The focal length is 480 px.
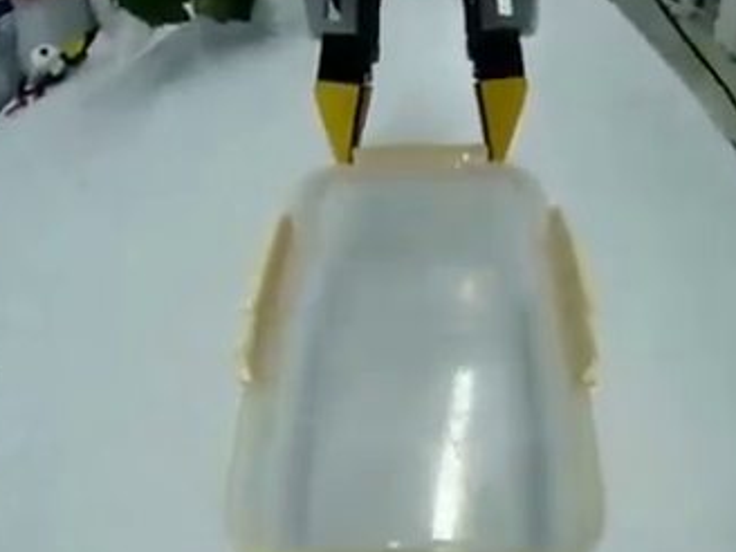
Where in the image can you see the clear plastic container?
(420, 389)

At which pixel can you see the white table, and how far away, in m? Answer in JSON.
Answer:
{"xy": [16, 501], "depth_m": 0.197}

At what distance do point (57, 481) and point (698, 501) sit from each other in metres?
0.328

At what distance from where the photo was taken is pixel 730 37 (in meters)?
2.430

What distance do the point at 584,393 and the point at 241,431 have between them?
0.533 feet

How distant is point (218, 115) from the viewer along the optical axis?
440 mm

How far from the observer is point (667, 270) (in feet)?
0.816

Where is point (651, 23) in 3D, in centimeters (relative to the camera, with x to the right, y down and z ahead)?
(214.3, -216.1, 293.7)

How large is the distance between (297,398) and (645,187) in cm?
27.8

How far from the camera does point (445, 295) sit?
248mm

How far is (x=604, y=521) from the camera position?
16.1 cm

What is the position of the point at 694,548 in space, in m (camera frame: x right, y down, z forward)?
(0.141, 0.111, 0.144)

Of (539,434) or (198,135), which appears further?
(198,135)

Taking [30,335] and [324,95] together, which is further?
[30,335]

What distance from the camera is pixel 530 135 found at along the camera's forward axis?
0.352m

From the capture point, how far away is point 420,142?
1.172ft

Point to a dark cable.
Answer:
(698, 54)

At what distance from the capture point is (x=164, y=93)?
1.702 feet

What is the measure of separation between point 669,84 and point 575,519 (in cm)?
48.7

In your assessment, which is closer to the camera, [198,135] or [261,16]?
[198,135]
